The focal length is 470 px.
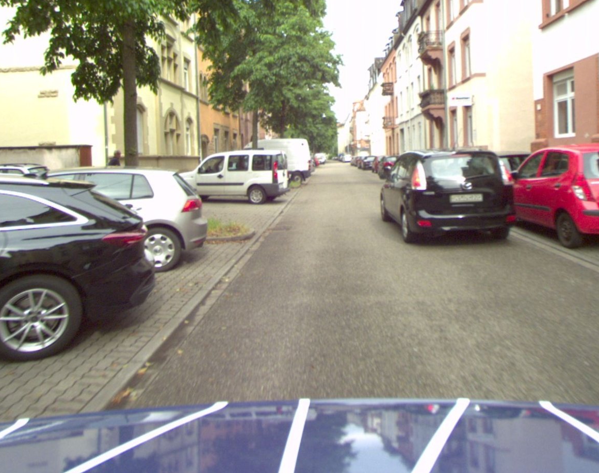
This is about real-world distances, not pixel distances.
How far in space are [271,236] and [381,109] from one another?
175ft

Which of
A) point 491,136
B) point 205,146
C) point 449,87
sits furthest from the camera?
point 205,146

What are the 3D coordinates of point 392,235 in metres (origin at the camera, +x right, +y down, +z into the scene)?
(1.94, -0.06, 9.74)

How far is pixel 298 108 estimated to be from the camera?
37.8m

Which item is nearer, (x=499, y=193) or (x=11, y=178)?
(x=499, y=193)

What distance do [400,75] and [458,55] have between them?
1949cm

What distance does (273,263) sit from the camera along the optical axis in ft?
25.5

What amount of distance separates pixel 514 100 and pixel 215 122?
20084 mm

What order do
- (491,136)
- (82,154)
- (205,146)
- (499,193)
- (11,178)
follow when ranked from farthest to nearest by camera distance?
(205,146), (491,136), (82,154), (11,178), (499,193)

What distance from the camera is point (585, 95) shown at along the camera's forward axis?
11816 millimetres

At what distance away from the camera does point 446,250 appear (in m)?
7.25

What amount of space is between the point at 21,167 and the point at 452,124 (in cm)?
2071

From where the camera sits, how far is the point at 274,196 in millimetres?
15575

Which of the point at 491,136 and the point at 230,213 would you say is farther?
the point at 491,136

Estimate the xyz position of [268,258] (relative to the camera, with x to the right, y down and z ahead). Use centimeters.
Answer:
(-51, 34, 814)

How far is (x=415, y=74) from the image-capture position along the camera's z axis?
34.3m

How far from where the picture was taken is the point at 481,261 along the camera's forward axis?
23.4 feet

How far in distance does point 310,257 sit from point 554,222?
3.83 m

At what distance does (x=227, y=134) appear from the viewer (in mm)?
38119

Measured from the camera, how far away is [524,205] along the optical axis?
8.10 metres

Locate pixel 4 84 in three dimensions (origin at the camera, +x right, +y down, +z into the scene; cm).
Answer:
(-1170, -606, 1819)

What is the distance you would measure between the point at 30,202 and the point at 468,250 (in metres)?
6.43

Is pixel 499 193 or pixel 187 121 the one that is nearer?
pixel 499 193
